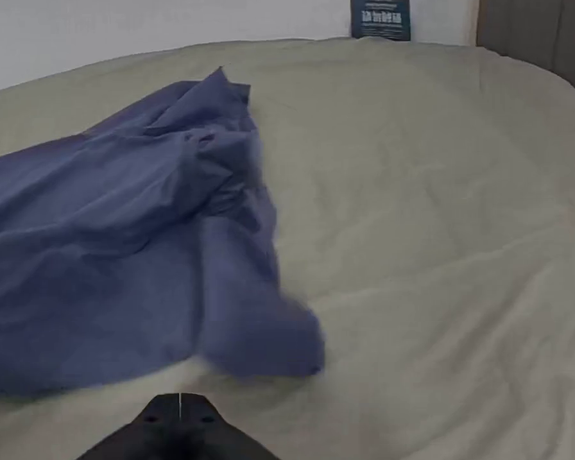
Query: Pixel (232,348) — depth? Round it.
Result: About 20 cm
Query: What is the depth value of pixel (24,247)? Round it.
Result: About 24 cm
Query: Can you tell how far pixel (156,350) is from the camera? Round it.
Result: About 20 cm
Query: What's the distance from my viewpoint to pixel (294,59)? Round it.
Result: About 66 cm
